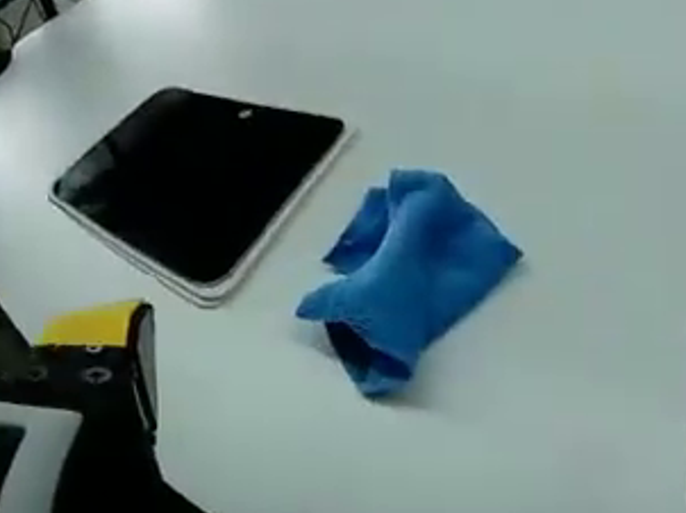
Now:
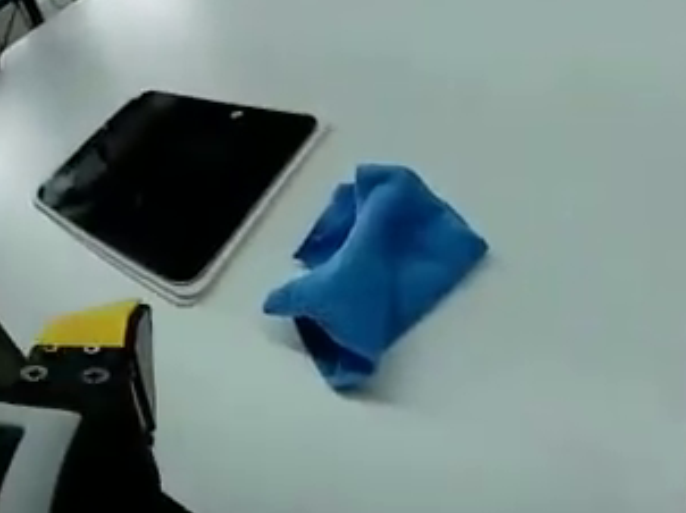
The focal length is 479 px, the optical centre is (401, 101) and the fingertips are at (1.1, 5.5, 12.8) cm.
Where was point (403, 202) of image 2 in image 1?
[439, 209]
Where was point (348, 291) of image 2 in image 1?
[387, 297]
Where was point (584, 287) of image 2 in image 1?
[612, 296]
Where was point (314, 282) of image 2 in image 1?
[354, 287]
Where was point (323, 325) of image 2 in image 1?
[360, 331]
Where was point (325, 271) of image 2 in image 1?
[363, 276]
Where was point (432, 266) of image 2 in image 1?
[466, 273]
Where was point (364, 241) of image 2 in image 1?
[403, 247]
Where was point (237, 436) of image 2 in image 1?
[263, 441]
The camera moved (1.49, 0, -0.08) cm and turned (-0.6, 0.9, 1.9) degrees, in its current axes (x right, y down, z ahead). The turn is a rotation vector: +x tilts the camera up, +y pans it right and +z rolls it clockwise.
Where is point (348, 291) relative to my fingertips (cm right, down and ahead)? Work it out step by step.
Same point in image 1: (387, 297)
Lens distortion: small
Corrected for the turn = (387, 297) rotated by (0.6, -0.9, -1.9) degrees = (386, 292)
Shift in x = 386 - 348 = 38 px
Pixels from centre = 386 - 401 = -15 px
Depth = (focal length * move right - pixels from centre * move ahead) / shift = (479 * 1.49 - (-15) * (-0.08)) / 38 = (713.71 - 1.2) / 38 = 712.51 / 38 = 18.8 cm
Right of the camera ~ -2.2 cm
Down from the camera ~ 8.0 cm
Offset = (right, down, depth) - fingertips = (-2.2, 8.0, 18.8) - (1.1, 5.5, 12.8) = (-3.3, 2.5, 6.0) cm
Would the fingertips close on that exact spot? no
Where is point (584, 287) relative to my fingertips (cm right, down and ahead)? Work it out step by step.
Same point in image 1: (612, 296)
Lens distortion: too large to triangulate
Depth by eye ~ 20.6 cm
Right of the camera ~ 8.8 cm
Down from the camera ~ 9.0 cm
Offset = (right, down, depth) - fingertips = (8.8, 9.0, 20.6) - (1.1, 5.5, 12.8) = (7.7, 3.5, 7.8) cm
Would the fingertips close on that exact spot? no
